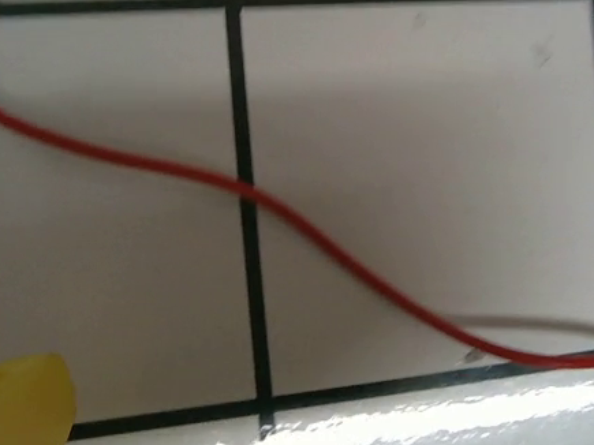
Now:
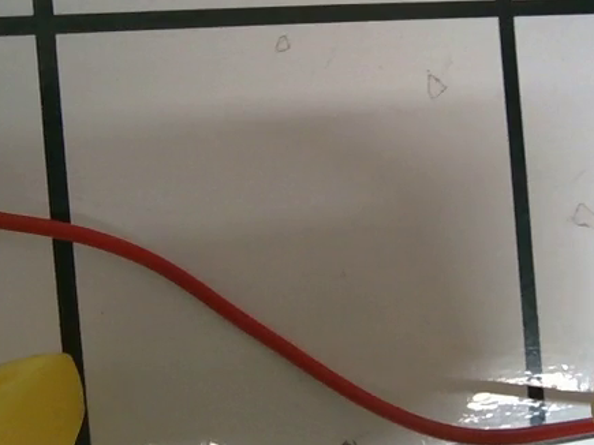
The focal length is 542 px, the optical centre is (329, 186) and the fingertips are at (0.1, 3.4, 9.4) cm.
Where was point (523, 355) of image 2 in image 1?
out of view
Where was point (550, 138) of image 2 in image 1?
out of view
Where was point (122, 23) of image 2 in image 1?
[292, 1]
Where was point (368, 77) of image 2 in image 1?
[487, 49]
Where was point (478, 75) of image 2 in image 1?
[575, 49]
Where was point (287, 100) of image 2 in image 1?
[423, 68]
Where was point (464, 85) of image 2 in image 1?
[564, 57]
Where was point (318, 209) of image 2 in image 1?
[447, 162]
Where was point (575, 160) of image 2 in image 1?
out of view
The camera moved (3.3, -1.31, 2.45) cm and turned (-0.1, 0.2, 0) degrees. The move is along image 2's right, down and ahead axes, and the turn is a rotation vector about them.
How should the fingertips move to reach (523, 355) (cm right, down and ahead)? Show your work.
Same point in image 1: out of view, so can't triangulate
Depth by eye ≈ 12.4 cm
Right of the camera = (x - centre x) · depth / focal length = (523 - 329) · 12.4 / 542 = 4.4 cm
Down from the camera = (y - centre y) · depth / focal length = (355 - 186) · 12.4 / 542 = 3.9 cm
From the fingertips = (right, down, depth) - fingertips = (4.4, 3.9, 12.4) - (0.1, 3.4, 9.4) = (4.3, 0.5, 3.0) cm
Between the fingers? no
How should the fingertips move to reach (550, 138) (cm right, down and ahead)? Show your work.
Same point in image 1: out of view, so can't triangulate
Depth by eye ≈ 12.5 cm
Right of the camera = (x - centre x) · depth / focal length = (550 - 329) · 12.5 / 542 = 5.1 cm
Down from the camera = (y - centre y) · depth / focal length = (138 - 186) · 12.5 / 542 = -1.1 cm
From the fingertips = (right, down, depth) - fingertips = (5.1, -1.1, 12.5) - (0.1, 3.4, 9.4) = (5.0, -4.5, 3.1) cm
Between the fingers? no
